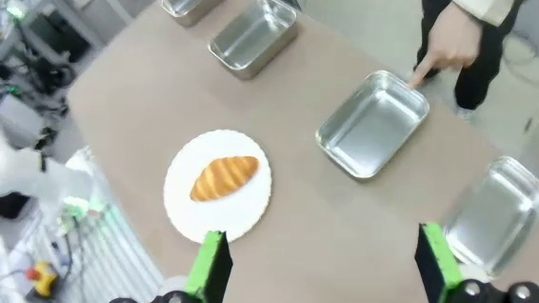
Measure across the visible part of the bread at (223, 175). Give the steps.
Actual size ~ 6.6 cm
Endpoints: (219, 158), (228, 194)
Apparent size = sqrt((228 - 219)**2 + (194 - 158)**2) = 37 px
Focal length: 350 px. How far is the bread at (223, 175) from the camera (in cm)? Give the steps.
Depth = focal length * actual size / apparent size = 350 * 6.6 / 37 = 62.4 cm
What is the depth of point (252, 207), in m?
0.60
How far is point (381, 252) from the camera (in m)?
0.54
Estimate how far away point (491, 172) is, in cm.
53.2
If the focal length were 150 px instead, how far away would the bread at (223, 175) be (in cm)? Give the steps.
Depth = focal length * actual size / apparent size = 150 * 6.6 / 37 = 26.8 cm
